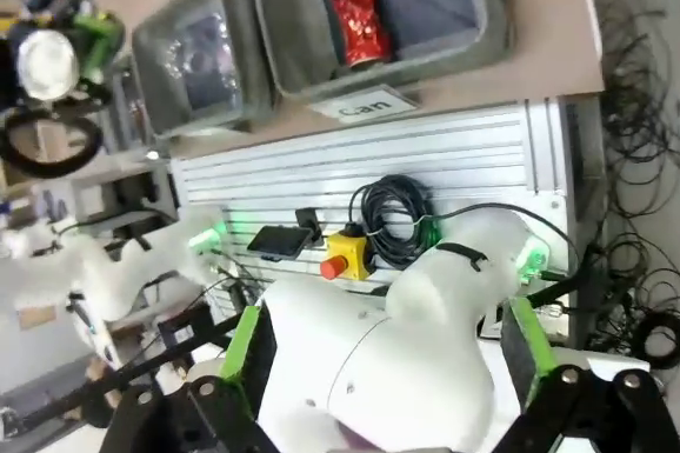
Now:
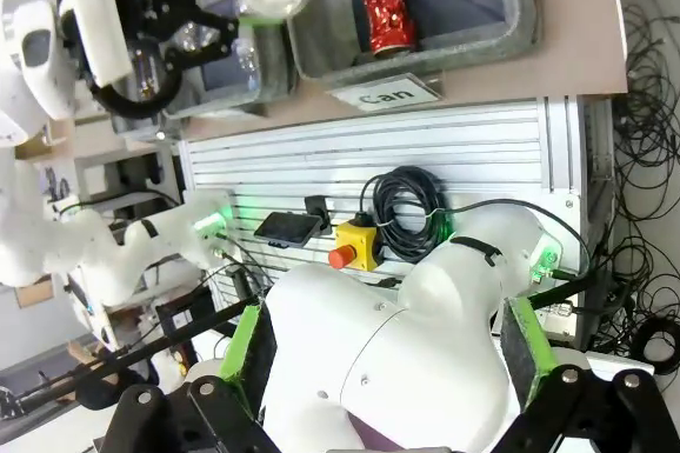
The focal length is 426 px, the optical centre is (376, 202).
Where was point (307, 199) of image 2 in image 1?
[298, 212]
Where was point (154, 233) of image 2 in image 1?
[148, 249]
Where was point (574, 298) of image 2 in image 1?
[565, 298]
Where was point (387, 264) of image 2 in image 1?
[379, 272]
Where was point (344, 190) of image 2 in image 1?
[333, 201]
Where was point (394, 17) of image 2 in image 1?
[368, 29]
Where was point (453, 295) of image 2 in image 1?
[437, 302]
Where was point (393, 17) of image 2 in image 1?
[367, 29]
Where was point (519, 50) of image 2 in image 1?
[492, 55]
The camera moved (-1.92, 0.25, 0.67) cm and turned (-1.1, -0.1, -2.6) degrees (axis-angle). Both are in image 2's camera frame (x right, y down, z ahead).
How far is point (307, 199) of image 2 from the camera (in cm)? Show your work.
In image 1: (298, 212)
Lens distortion: small
Without the rotation = (298, 212) rotated by (1.1, 0.1, 2.6) degrees = (299, 200)
Disparity in x = 299 - 307 = -8 px, too small to triangulate
Depth by eye ~ 88.5 cm
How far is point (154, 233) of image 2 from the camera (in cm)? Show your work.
In image 1: (148, 249)
Lens distortion: too large to triangulate
Depth by eye ~ 97.2 cm
